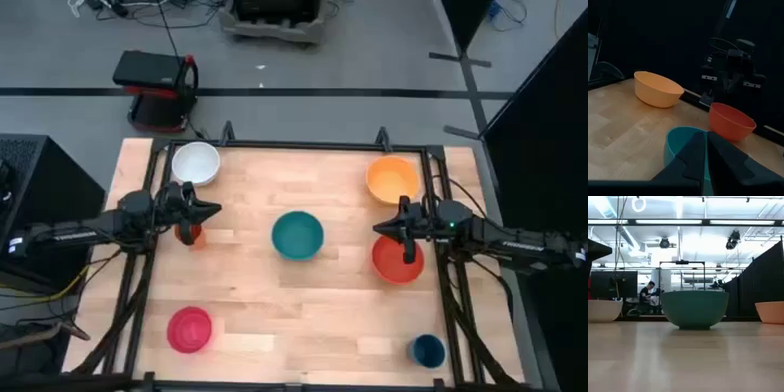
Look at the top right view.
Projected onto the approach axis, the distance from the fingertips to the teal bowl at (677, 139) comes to 23 cm.
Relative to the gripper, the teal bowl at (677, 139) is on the left.
